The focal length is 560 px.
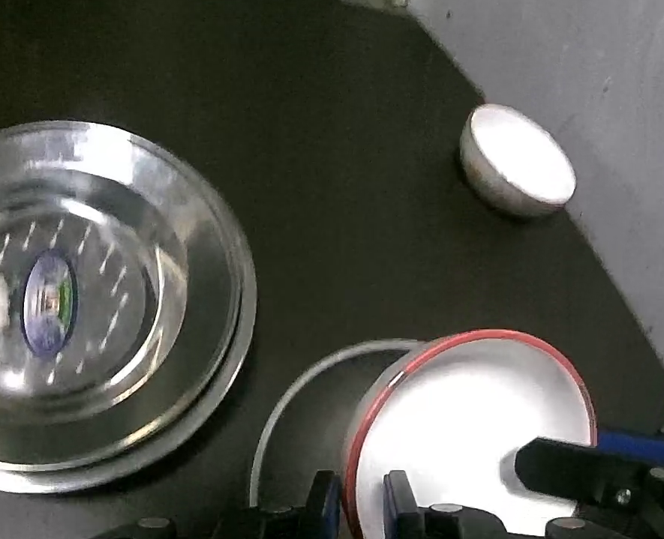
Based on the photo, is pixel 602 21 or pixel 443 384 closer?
pixel 443 384

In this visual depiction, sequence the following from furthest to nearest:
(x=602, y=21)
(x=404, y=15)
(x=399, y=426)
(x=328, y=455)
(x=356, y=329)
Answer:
(x=404, y=15) → (x=602, y=21) → (x=356, y=329) → (x=328, y=455) → (x=399, y=426)

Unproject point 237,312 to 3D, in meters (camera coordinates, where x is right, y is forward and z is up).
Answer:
(-0.038, 0.223, -0.017)

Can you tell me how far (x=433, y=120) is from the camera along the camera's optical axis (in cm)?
40.7

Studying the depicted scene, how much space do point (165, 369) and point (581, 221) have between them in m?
0.336

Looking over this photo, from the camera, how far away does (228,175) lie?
0.993 feet

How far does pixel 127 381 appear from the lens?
0.207 m

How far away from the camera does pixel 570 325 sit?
33.9 cm

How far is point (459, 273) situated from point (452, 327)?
0.041 metres

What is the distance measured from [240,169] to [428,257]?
0.387 ft

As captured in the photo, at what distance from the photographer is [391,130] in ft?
1.244

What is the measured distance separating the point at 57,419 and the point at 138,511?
0.154 feet

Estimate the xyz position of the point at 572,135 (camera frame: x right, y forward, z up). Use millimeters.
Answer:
(183, 400, 109)

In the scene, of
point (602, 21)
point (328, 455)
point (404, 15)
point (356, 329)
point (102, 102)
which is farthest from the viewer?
point (404, 15)

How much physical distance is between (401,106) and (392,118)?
20mm

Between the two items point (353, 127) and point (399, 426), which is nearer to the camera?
point (399, 426)

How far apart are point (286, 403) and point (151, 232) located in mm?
97

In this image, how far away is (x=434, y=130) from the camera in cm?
40.0

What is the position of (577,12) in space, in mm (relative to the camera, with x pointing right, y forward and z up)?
(181, 367, 203)

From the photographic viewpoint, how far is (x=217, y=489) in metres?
0.207

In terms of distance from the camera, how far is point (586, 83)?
37.8cm

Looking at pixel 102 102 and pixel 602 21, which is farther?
pixel 602 21

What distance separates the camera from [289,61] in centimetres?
38.4
